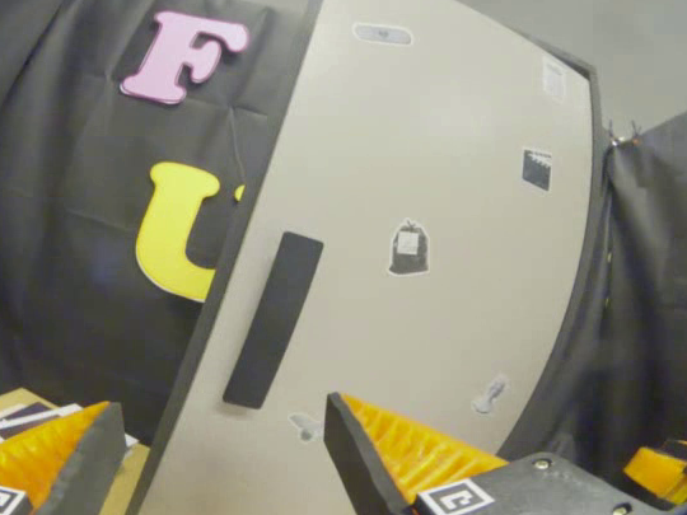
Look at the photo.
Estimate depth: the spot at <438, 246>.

It's about 15.3 inches away.

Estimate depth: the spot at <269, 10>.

It's about 39.8 inches away.

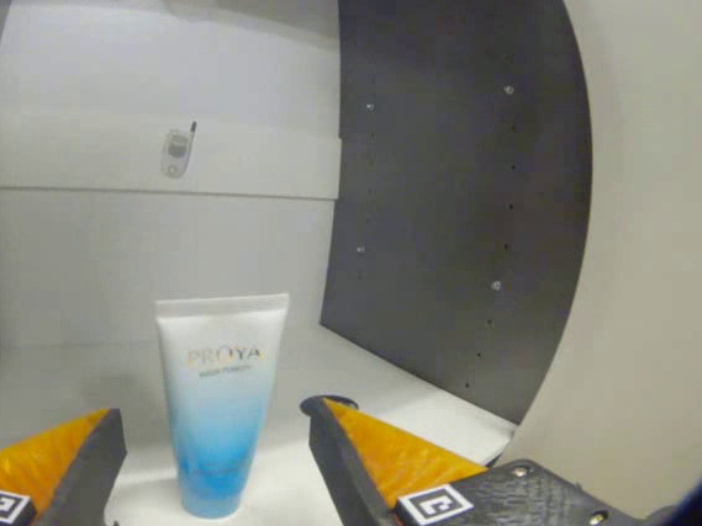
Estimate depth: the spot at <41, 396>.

It's about 8.3 inches away.

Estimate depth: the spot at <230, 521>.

It's about 6.3 inches away.

